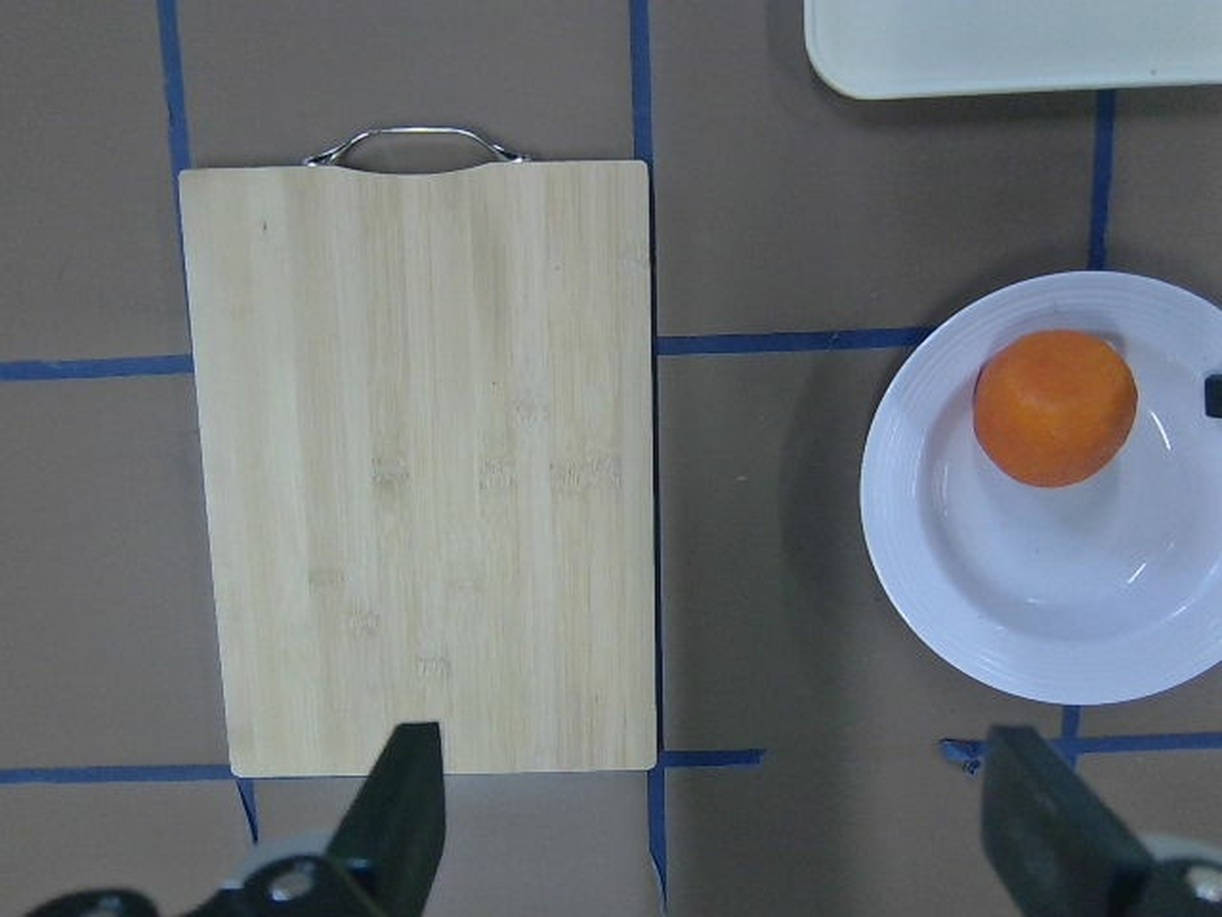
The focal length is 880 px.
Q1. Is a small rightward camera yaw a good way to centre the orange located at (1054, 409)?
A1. yes

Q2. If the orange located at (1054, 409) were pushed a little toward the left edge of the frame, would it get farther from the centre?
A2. no

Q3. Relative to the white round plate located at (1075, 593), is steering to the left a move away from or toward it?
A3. away from

